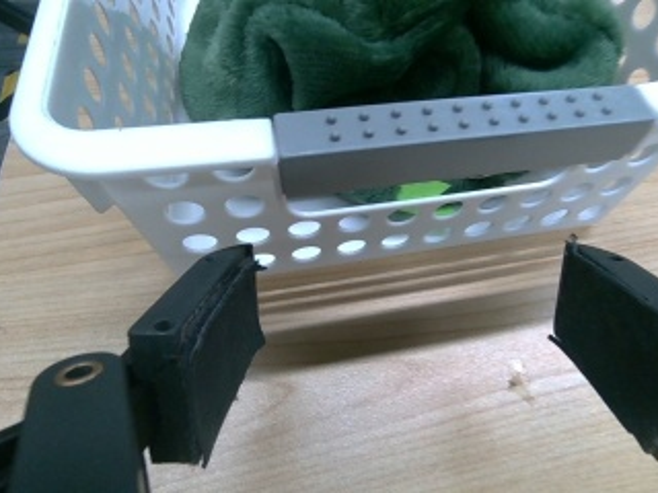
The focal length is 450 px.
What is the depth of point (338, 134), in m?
0.083
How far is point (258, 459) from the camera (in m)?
0.123
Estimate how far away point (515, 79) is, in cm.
14.1
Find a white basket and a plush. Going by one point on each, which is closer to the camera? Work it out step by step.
White basket: at (175, 185), depth ≈ 9.4 cm
Plush: at (280, 56), depth ≈ 12.6 cm
Comparison: 9.4 < 12.6
Closer: white basket
